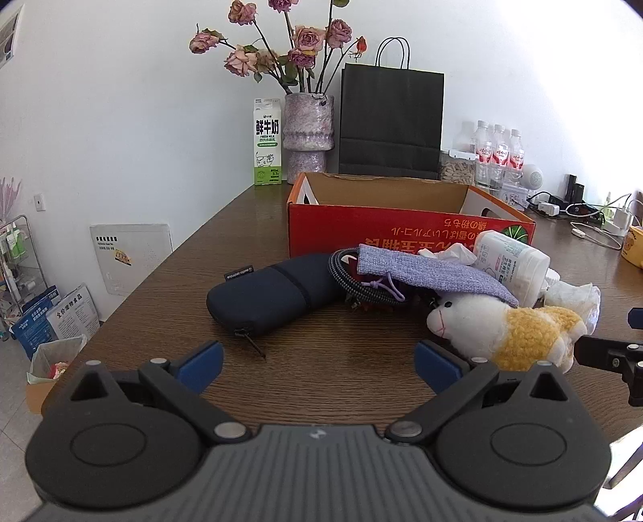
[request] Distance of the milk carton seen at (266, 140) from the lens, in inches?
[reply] Maybe 27.9 in.
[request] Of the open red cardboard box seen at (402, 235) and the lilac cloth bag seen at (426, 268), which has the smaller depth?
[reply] The lilac cloth bag is nearer the lens.
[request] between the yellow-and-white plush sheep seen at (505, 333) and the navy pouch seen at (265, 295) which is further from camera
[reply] The more distant is the navy pouch.
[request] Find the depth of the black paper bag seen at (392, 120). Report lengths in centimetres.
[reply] I'd say 65.5 cm.
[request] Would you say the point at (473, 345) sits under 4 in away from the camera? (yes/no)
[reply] no
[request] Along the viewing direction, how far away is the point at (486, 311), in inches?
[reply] Maybe 7.5 in.
